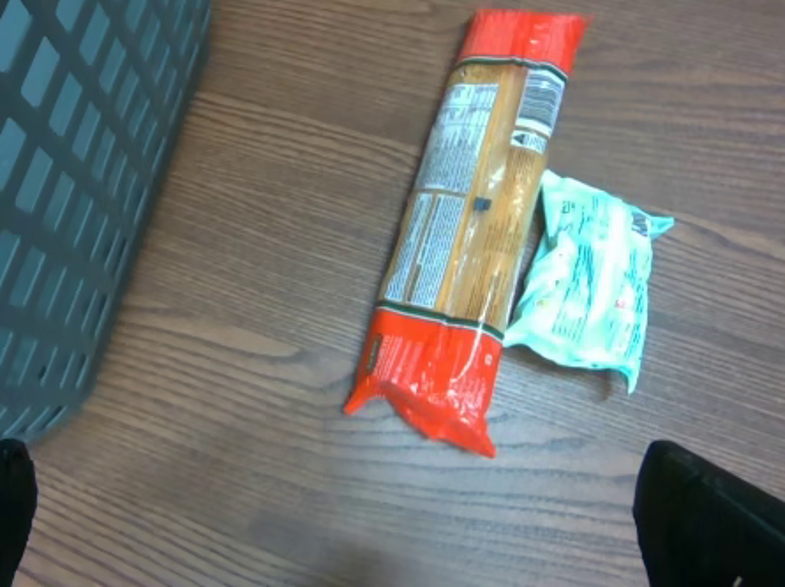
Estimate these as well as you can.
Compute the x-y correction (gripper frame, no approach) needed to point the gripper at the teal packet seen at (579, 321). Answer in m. The in-plane displacement from the gripper axis to the teal packet seen at (579, 321) amounts to 0.148 m to the right and 0.101 m down.
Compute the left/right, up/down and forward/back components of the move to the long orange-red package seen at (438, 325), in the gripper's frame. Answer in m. Move 0.065 m to the right, 0.102 m down and 0.214 m forward.
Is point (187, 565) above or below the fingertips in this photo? In the photo, point (187, 565) is below the fingertips.
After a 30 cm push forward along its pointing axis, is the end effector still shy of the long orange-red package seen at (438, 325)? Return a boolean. false
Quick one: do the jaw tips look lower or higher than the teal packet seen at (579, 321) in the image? The jaw tips are lower in the image.
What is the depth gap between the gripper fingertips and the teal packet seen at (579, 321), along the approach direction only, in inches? That'd be 8.5 in.
